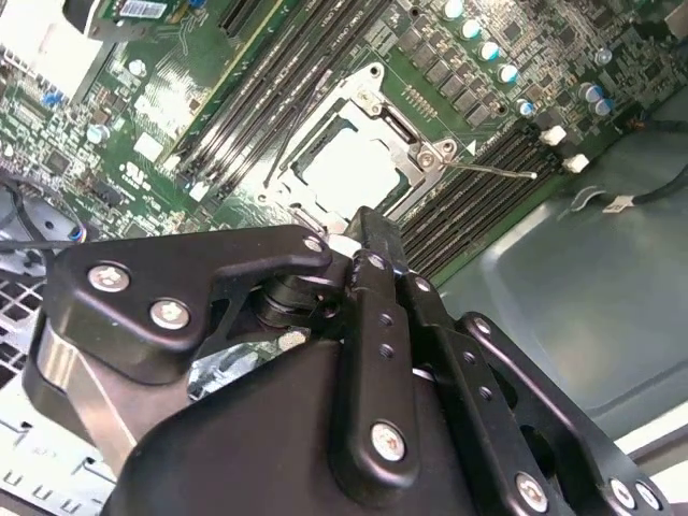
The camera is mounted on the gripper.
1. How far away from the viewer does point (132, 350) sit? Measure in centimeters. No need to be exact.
6 centimeters
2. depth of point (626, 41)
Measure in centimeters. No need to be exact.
21 centimeters
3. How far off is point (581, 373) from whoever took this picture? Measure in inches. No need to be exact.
6 inches
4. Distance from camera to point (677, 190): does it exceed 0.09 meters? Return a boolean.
true
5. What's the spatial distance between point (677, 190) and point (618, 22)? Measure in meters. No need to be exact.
0.09 meters
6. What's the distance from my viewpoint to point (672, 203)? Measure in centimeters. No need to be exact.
18 centimeters
